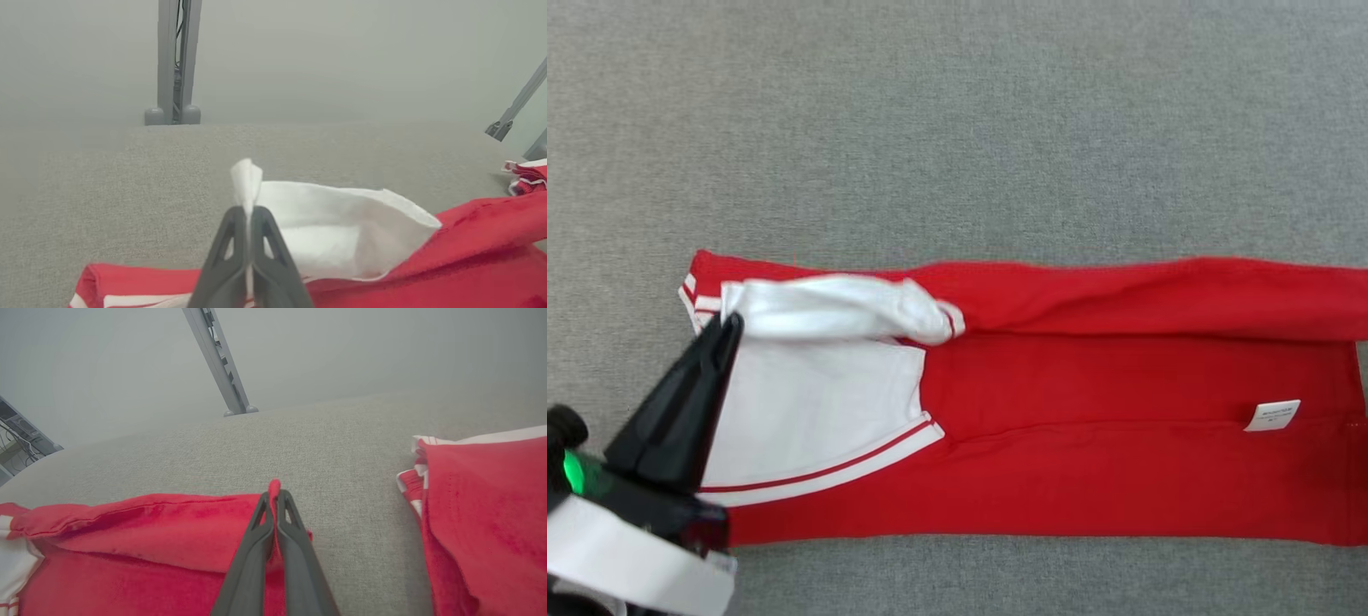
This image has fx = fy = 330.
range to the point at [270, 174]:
0.35 meters
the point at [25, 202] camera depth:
0.25 meters
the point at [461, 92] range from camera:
0.99 meters
